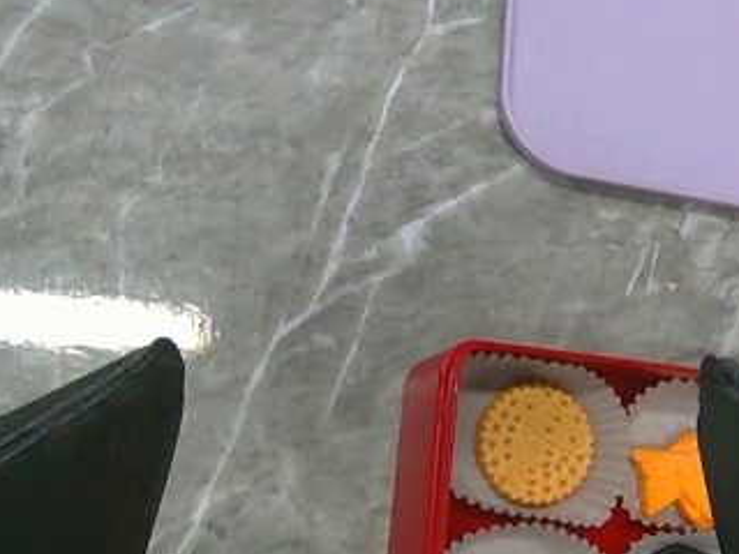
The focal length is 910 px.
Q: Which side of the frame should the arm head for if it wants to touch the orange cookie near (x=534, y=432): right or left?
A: Right
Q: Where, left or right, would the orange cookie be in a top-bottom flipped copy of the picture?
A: Right
